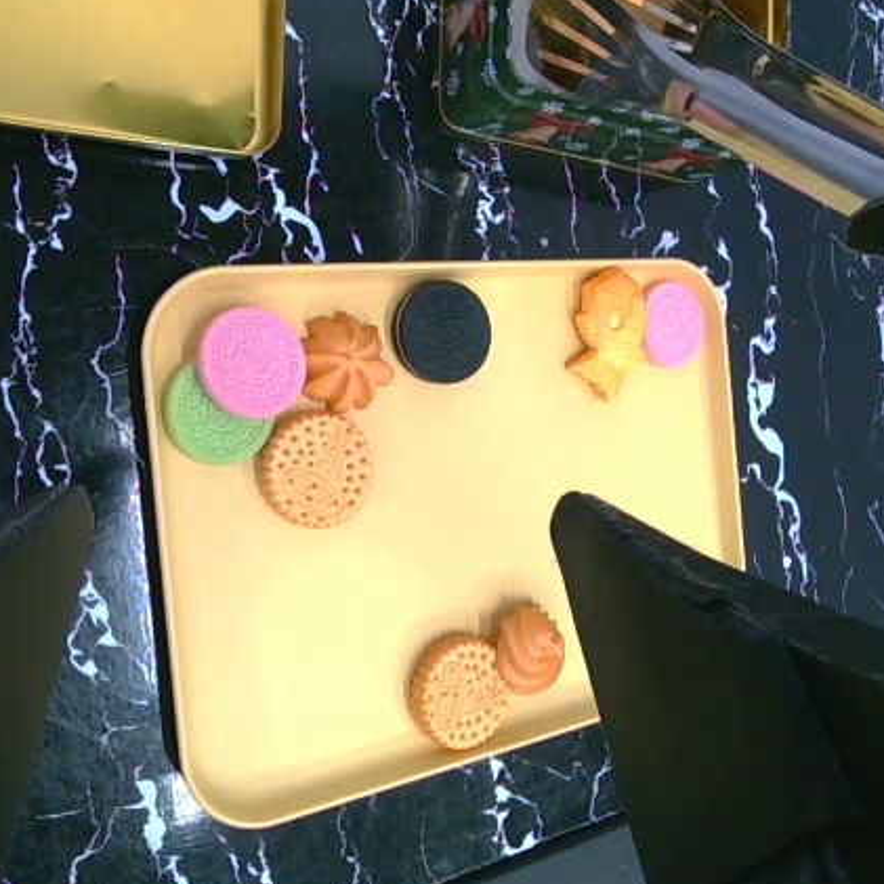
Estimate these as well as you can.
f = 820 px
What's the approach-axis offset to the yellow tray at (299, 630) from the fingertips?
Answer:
It's 65 mm.
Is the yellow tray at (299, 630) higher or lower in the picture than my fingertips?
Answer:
The yellow tray at (299, 630) is lower in the picture.
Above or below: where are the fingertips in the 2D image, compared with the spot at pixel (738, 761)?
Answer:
The fingertips appear above the spot at pixel (738, 761) in the 2D image.
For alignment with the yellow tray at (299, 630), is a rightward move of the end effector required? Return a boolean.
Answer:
false
